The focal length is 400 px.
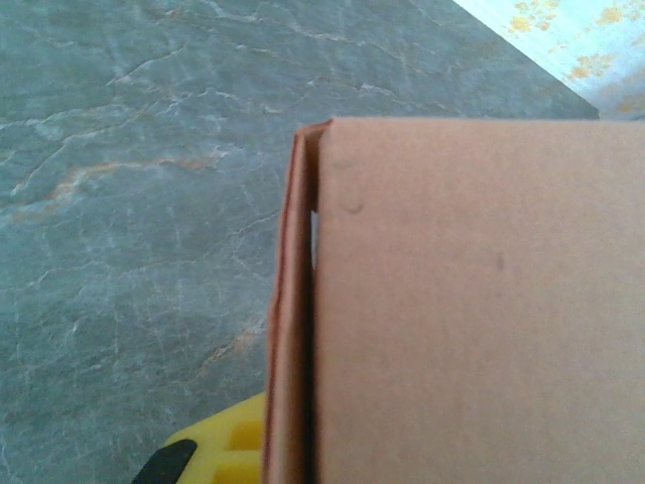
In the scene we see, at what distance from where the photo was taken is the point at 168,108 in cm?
21.5

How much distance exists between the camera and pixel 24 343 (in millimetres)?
162

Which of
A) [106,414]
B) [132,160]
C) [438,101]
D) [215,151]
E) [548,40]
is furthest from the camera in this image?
[548,40]

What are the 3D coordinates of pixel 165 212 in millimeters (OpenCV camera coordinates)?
(-78, -16, 204)

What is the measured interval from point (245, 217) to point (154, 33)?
112 mm

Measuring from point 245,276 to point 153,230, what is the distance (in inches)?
2.14

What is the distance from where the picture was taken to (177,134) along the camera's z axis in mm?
215

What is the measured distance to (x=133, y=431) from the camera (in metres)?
0.178

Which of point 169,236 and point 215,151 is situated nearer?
point 169,236

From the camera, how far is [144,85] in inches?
8.23

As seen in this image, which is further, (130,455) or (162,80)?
(162,80)

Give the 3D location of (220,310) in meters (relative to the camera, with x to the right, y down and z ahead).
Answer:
(-0.052, 0.036, 0.211)

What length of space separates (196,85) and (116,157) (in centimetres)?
6.5

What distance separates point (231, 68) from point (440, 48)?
0.768 ft

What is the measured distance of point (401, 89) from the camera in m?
0.333

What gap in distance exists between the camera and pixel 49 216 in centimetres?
17.4

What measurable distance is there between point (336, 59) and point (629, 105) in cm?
55.2

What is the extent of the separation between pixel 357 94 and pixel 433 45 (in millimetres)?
131

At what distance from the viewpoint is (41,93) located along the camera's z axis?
18.1 centimetres

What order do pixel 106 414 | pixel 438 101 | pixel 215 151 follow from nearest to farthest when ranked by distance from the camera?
pixel 106 414 → pixel 215 151 → pixel 438 101

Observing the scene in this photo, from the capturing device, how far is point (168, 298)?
0.646ft

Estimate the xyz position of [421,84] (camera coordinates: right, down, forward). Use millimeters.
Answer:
(92, -141, 350)
